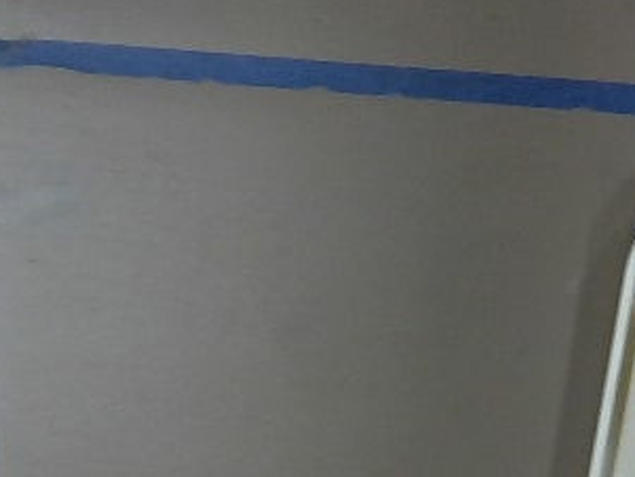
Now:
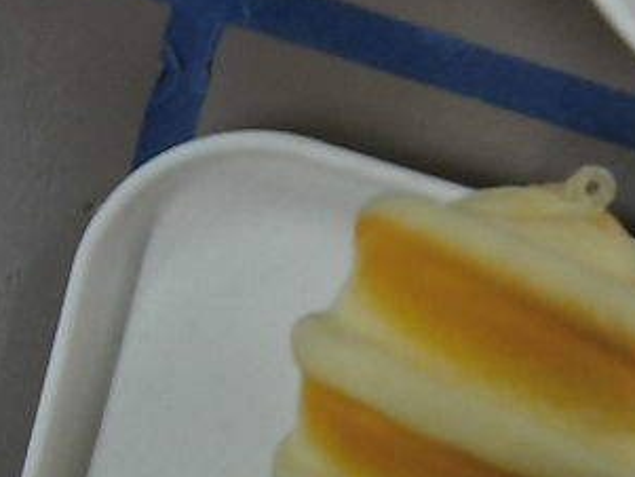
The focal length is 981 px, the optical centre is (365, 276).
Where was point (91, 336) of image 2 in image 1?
[632, 307]
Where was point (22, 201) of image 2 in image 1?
[580, 240]
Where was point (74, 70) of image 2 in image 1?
[603, 164]
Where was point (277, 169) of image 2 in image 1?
out of view
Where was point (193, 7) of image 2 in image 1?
out of view
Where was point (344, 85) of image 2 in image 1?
out of view
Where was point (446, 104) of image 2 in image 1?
out of view
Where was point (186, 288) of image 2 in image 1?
out of view
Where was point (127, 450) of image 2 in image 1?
out of view
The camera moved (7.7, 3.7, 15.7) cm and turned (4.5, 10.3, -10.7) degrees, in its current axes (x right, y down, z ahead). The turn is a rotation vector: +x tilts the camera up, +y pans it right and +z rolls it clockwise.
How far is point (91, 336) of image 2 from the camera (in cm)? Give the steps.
Same point in image 1: (632, 307)
Lens distortion: small
With the camera's turn undone = (632, 307) rotated by (-4.5, -10.3, 10.7) degrees = (435, 414)
Parallax in x = 435 − 91 = 344 px
Pixels from centre = 435 − 365 = 70 px
Depth = (focal length × move right − pixels from centre × move ahead) / parallax = (981 × 7.7 − 70 × 15.7) / 344 = (7553.7 − 1099) / 344 = 6454.7 / 344 = 18.8 cm
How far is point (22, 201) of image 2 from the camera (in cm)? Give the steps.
Same point in image 1: (580, 240)
Lens distortion: small
With the camera's turn undone = (580, 240) rotated by (-4.5, -10.3, 10.7) degrees = (397, 340)
Parallax in x = 397 − 22 = 375 px
Pixels from centre = 397 − 365 = 32 px
Depth = (focal length × move right − pixels from centre × move ahead) / parallax = (981 × 7.7 − 32 × 15.7) / 375 = (7553.7 − 502.4) / 375 = 7051.3 / 375 = 18.8 cm
